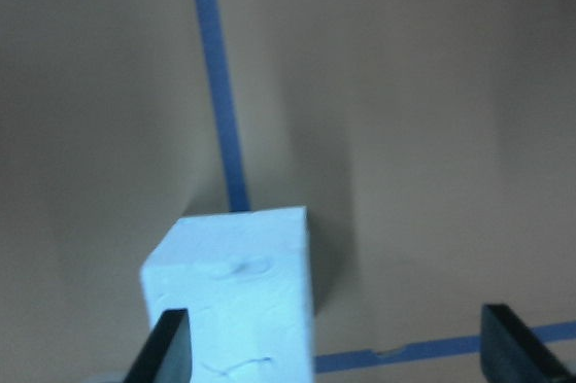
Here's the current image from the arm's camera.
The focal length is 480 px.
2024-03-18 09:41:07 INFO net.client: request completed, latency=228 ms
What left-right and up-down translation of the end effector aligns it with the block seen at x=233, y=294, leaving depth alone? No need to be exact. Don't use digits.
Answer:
four centimetres left / zero centimetres up
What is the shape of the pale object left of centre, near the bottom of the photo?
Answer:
It is box-shaped, like a cube.
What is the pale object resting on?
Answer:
A grey surface with blue lines
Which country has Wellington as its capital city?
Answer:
New Zealand
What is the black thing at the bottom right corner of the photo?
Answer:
It is the tip of one of the gripper's fingers.
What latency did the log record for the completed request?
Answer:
The recorded latency was 228 ms.
